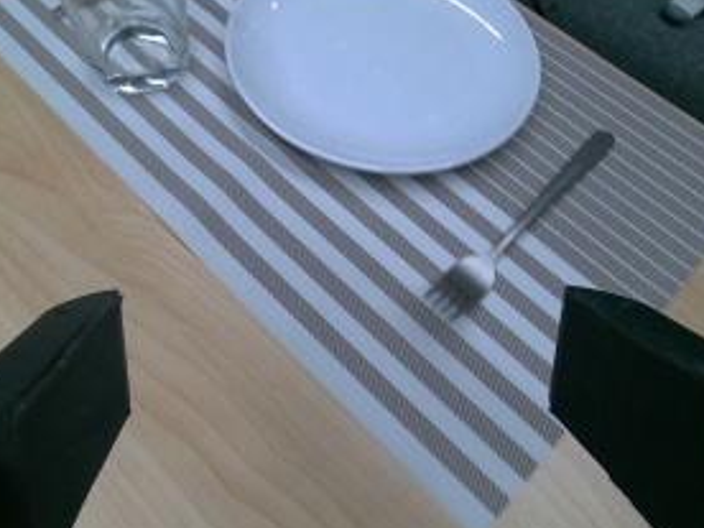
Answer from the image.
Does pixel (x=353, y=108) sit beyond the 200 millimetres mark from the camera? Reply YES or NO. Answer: YES
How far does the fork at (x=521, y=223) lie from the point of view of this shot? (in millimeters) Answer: 331 millimetres
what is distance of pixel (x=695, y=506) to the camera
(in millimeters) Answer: 73 millimetres
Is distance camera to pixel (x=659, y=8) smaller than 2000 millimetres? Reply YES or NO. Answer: YES
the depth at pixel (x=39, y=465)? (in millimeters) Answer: 63 millimetres
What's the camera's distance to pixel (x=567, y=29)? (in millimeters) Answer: 1415 millimetres
